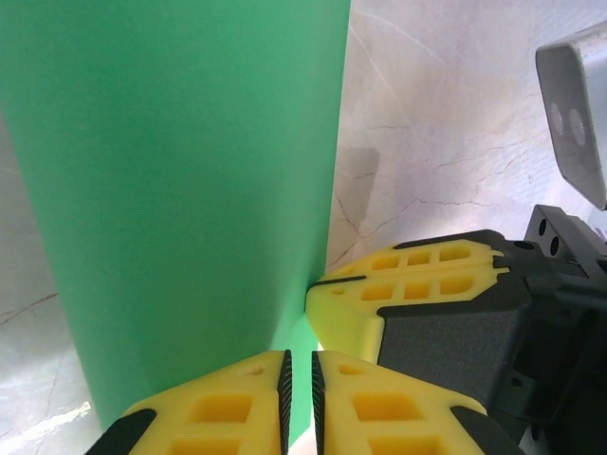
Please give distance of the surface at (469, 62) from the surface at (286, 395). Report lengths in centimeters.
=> Looks like 14.2 centimeters.
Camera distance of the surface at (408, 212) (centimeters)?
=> Close to 16.4 centimeters.
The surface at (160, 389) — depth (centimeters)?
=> Maybe 10.5 centimeters.
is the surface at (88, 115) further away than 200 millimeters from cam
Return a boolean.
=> False
